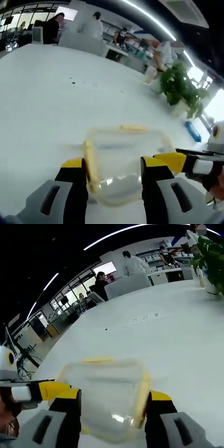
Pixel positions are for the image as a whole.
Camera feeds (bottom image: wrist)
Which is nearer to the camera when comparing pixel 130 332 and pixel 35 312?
pixel 130 332

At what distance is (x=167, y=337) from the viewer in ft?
0.724

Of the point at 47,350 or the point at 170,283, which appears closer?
the point at 170,283

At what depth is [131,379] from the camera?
0.160 meters

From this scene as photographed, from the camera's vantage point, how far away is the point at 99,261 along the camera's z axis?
4.183 metres

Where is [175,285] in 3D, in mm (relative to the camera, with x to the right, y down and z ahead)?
(460, -380, 541)

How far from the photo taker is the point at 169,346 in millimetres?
195

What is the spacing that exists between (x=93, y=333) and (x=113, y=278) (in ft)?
9.037

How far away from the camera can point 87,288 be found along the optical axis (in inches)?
206.84

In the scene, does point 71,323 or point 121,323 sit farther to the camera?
point 71,323

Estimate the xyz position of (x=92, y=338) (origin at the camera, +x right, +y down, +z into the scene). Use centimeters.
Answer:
(-8.4, 1.1, 41.4)

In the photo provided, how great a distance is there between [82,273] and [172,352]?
6.212 meters

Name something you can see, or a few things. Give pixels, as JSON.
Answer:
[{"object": "container", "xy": [107, 394]}]

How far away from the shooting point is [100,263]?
427.3 centimetres

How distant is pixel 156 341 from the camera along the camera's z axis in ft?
0.755

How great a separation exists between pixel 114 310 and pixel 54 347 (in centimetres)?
49.6

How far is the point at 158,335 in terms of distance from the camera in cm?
24.2

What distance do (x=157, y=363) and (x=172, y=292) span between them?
1.563 ft
